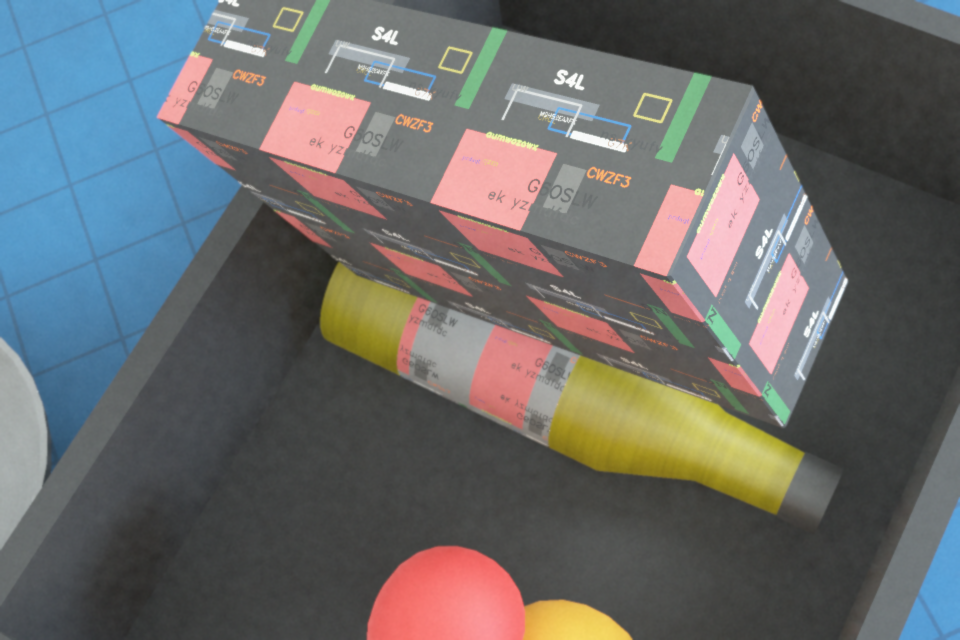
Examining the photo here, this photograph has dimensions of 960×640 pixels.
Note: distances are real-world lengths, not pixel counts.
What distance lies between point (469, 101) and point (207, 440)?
9.56 inches

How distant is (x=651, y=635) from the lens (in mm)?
595

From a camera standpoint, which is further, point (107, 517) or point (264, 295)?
point (264, 295)

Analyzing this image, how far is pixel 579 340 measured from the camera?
0.524m

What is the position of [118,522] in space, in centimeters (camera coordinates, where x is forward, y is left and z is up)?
(56.5, 14.6, -8.2)

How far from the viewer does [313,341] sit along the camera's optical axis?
0.665 m

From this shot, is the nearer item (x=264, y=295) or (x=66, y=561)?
(x=66, y=561)

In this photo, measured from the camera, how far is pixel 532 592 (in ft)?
1.993

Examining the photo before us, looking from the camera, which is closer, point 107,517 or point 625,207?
point 625,207

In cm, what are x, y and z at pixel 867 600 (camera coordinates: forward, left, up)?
(50.9, -14.1, -10.2)

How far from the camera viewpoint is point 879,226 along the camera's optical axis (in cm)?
65.9

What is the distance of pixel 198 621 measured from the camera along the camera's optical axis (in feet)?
2.025

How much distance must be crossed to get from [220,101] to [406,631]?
0.194 metres

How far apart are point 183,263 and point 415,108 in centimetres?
28.4

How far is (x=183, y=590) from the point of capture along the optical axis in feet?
2.046

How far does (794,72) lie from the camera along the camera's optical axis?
2.075ft

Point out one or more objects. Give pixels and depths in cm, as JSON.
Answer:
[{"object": "box", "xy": [527, 187], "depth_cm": 41.3}]

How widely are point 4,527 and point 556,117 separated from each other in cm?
36.3
